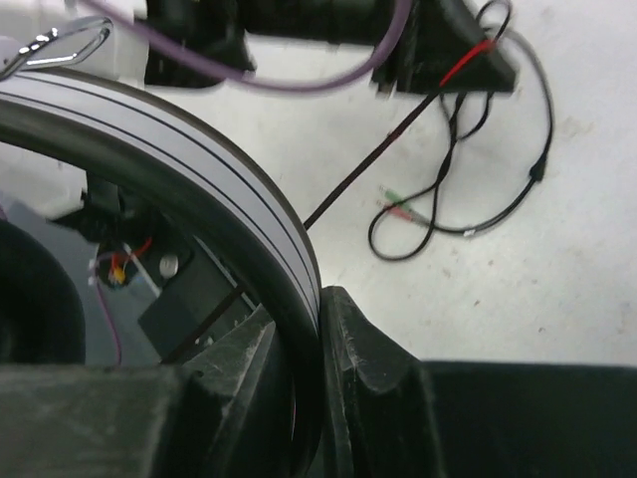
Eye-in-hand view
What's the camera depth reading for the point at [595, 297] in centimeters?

39.7

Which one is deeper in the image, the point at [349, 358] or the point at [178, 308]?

point at [178, 308]

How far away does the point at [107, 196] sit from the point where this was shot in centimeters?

50.3

